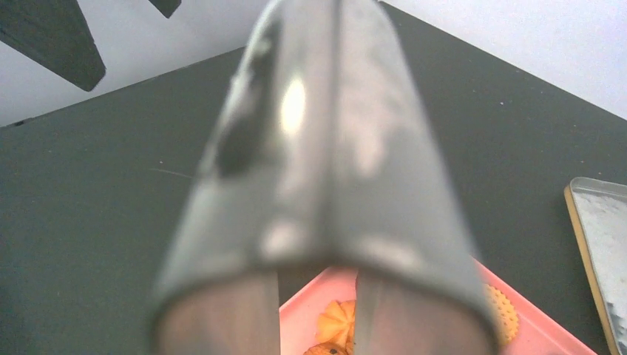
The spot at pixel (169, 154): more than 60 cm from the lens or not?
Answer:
no
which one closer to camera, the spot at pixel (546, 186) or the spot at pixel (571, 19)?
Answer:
the spot at pixel (546, 186)
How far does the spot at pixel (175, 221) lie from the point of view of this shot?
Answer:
about 29.6 cm
